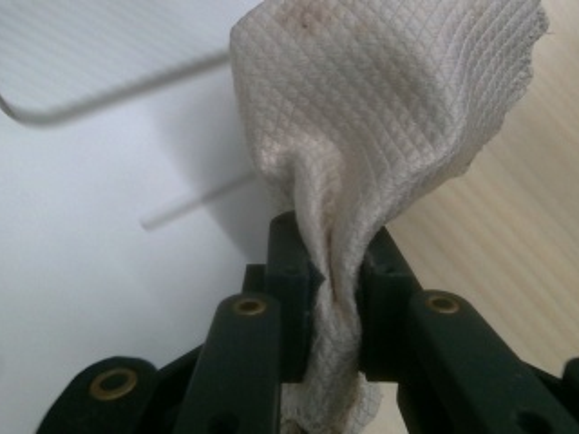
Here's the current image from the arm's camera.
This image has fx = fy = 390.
### Is distance camera to pixel (134, 49) smaller than 2 in?
no

### i need the depth for pixel (263, 136)
I need it in inches. Just the number.
3.5

### Estimate the true distance between pixel (263, 136) and pixel (55, 78). I need it in inches. Just the number.
2.7

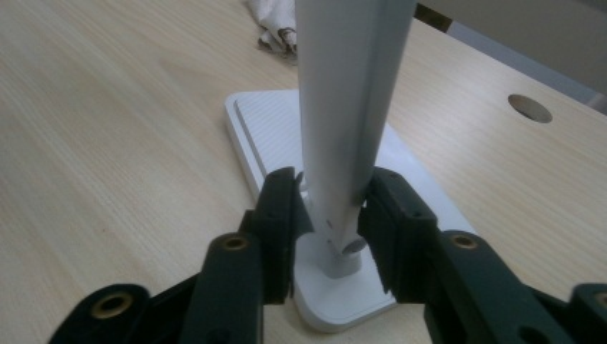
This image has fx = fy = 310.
### Is distance camera to pixel (20, 53) smaller than 4 in?
no

### i need the depth for pixel (214, 73)
I need it in inches. Just the number.
10.7

### Estimate the true distance between pixel (189, 221) and pixel (329, 258). I need it in inches. Just the number.
3.3

